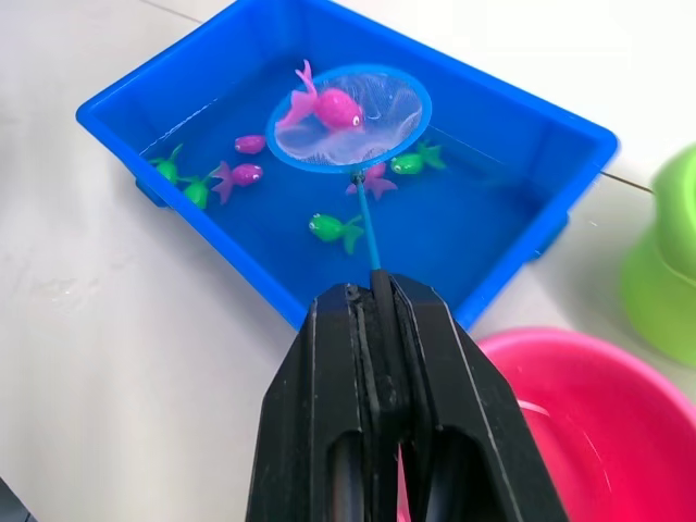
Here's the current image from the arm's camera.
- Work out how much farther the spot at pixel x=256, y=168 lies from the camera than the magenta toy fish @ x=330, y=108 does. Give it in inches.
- About 4.0 in.
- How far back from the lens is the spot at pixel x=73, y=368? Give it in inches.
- About 11.5 in.
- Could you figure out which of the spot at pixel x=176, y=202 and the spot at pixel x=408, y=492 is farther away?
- The spot at pixel x=176, y=202.
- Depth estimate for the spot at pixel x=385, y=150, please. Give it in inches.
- About 7.9 in.
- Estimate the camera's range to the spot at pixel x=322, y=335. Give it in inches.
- About 2.6 in.
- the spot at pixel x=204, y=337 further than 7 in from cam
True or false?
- True.
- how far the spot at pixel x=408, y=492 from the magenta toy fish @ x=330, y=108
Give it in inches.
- About 7.6 in.
